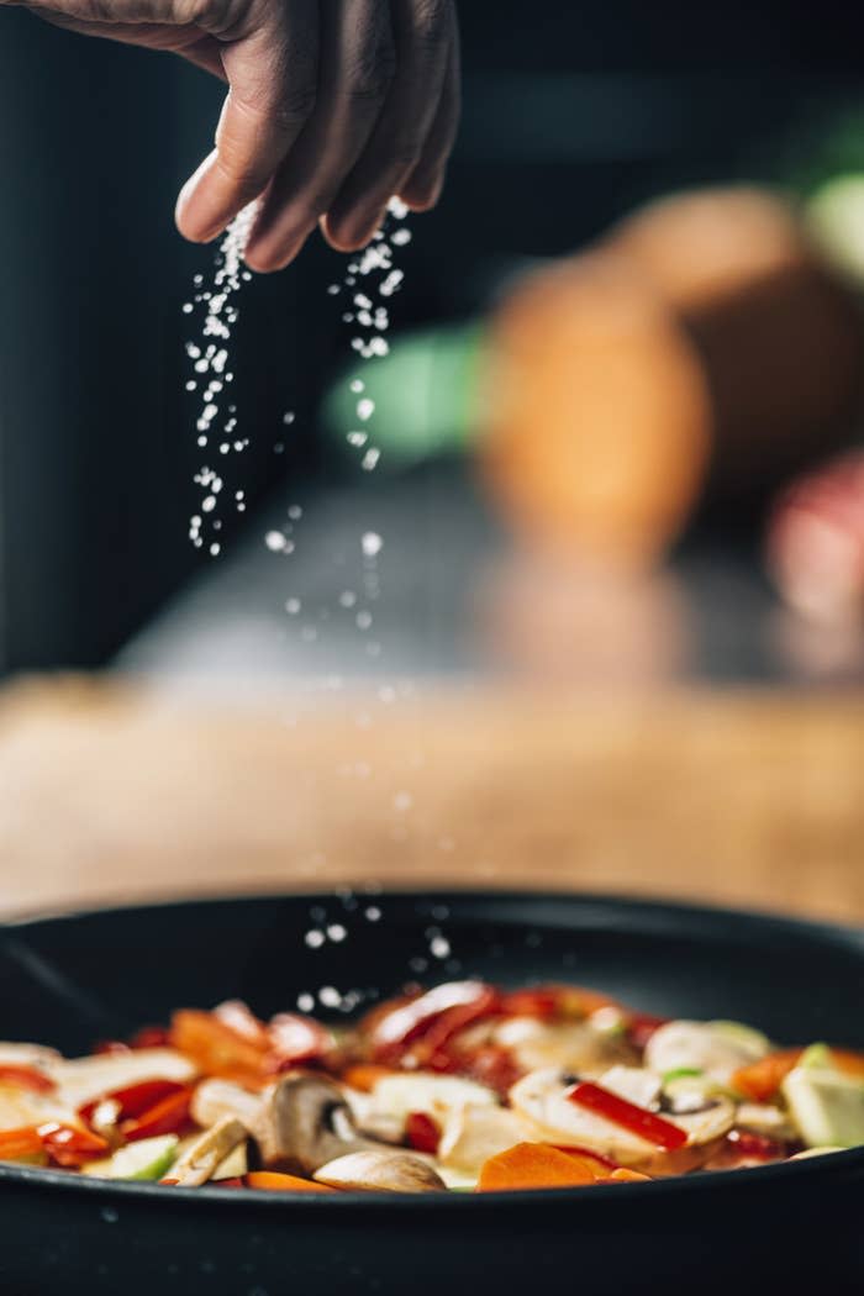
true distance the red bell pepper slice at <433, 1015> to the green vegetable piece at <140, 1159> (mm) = 179
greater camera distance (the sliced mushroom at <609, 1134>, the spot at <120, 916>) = spot at <120, 916>
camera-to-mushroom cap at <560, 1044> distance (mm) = 927
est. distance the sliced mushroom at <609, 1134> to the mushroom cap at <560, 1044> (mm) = 132
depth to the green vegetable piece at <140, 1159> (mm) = 808
